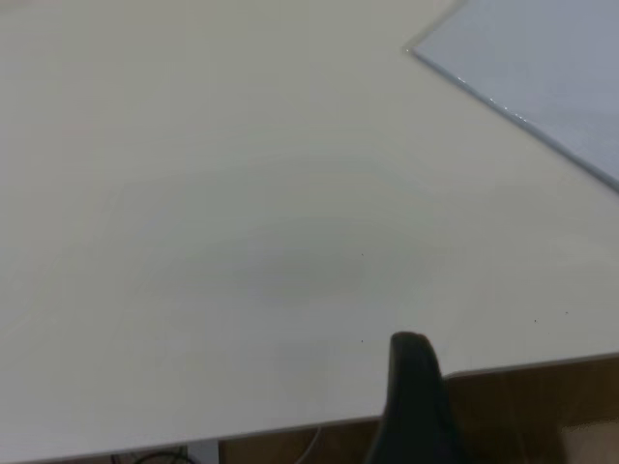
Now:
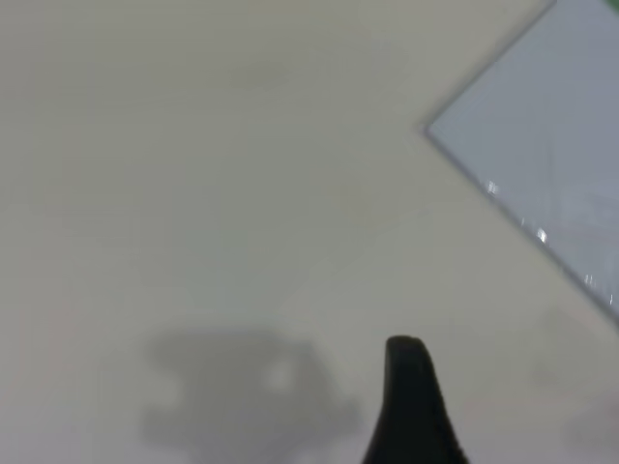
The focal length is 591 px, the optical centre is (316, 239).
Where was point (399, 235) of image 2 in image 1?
[393, 132]
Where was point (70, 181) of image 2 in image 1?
[104, 106]
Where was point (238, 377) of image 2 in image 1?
[249, 252]
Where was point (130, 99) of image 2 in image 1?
[156, 45]
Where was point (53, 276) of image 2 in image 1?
[86, 177]
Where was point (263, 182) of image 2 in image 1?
[269, 98]
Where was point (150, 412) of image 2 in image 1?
[168, 283]
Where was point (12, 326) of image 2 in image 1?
[48, 217]
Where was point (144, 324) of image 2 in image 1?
[164, 212]
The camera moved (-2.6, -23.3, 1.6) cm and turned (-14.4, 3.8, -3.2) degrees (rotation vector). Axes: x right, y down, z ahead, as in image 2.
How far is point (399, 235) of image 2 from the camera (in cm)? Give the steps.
Same point in image 1: (393, 132)
Lens distortion: small
With the camera's turn undone = (393, 132) rotated by (14.4, -3.8, 3.2) degrees = (369, -27)
Parallax in y = -27 − 235 = -262 px
Pixels from centre = -27 − 239 = -266 px
Depth = (focal length × move down − pixels from centre × move ahead) / parallax = (591 × (-23.3) − (-266) × 1.6) / (-262) = (-13770.3 − (-425.6)) / (-262) = -13344.7 / (-262) = 50.9 cm
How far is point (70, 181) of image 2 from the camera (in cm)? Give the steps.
Same point in image 1: (104, 106)
Lens distortion: small
With the camera's turn undone = (104, 106) rotated by (14.4, -3.8, 3.2) degrees = (48, -85)
Parallax in y = -85 − 181 = -266 px
Pixels from centre = -85 − 239 = -324 px
Depth = (focal length × move down − pixels from centre × move ahead) / parallax = (591 × (-23.3) − (-324) × 1.6) / (-266) = (-13770.3 − (-518.4)) / (-266) = -13251.9 / (-266) = 49.8 cm
